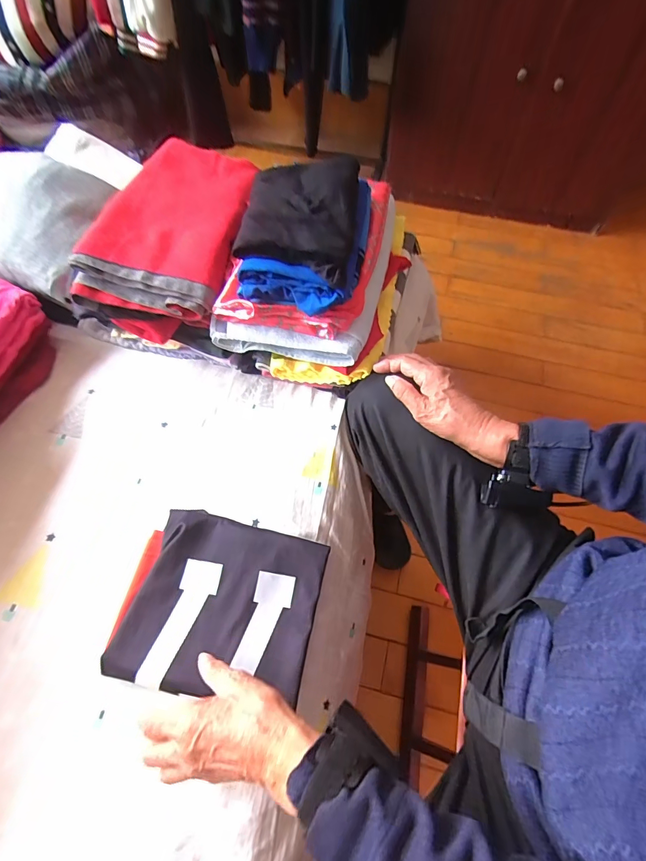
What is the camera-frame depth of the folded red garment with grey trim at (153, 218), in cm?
59.0
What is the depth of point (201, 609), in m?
0.445
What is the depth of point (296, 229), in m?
0.485
